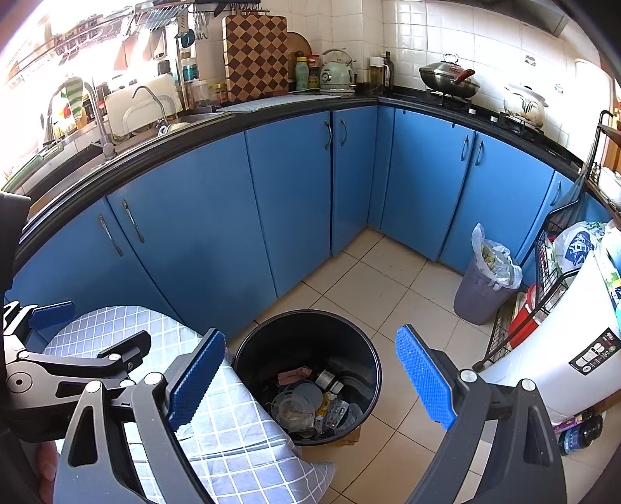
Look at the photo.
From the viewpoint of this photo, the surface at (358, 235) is 54.1in away.
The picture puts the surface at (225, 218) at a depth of 24.5in.
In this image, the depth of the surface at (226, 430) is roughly 7.9in.
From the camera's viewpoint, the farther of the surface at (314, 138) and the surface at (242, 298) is the surface at (242, 298).
